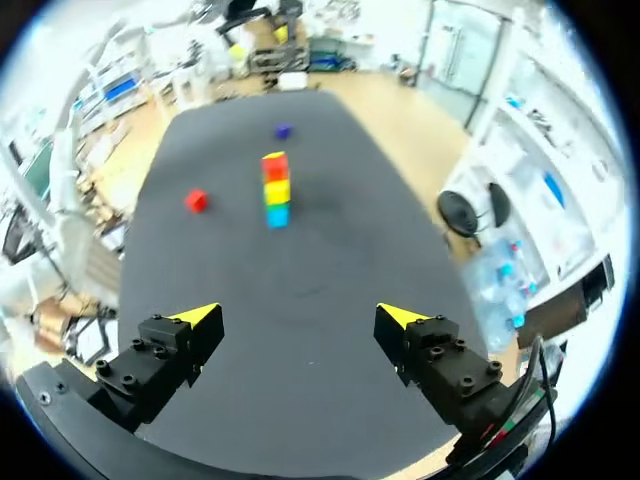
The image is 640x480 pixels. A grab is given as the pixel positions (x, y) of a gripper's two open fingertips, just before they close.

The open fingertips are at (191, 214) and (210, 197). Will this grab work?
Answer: Yes

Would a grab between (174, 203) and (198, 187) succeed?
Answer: No

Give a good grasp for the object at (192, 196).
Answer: [[187, 216], [210, 193]]

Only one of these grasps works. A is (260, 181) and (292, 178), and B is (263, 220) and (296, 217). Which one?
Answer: A

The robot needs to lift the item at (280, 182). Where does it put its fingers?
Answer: [[259, 180], [293, 179]]

